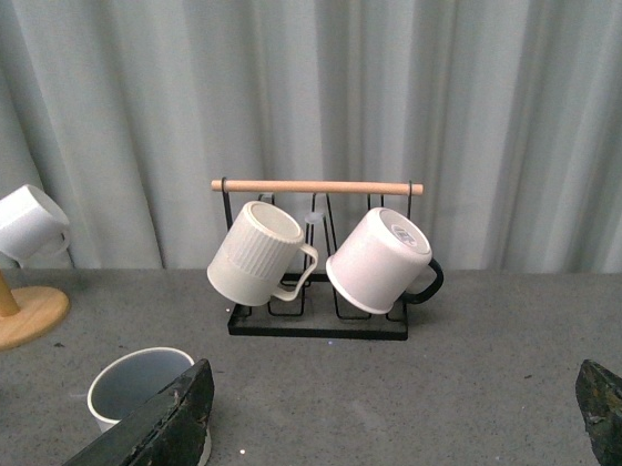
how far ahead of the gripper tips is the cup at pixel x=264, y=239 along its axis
0.345 metres
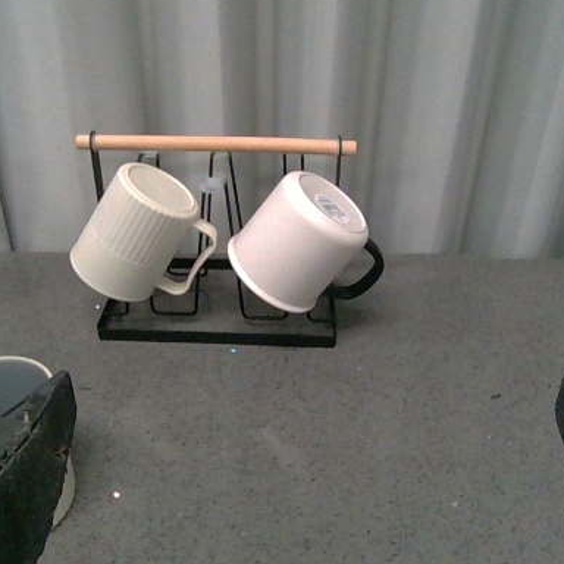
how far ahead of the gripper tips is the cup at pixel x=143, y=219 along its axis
0.344 metres
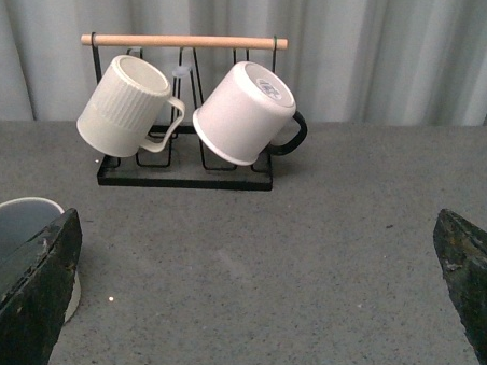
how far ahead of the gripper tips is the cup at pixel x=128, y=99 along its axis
0.344 metres
